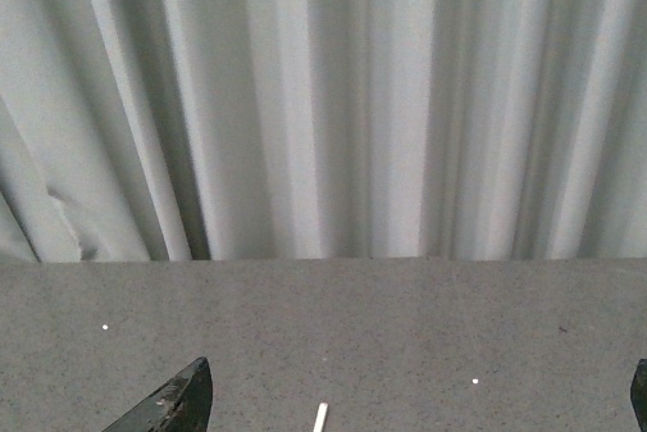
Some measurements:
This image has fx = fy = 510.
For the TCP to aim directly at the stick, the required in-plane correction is 5.2 cm to the left and 28.1 cm down.
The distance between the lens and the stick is 46.4 cm.
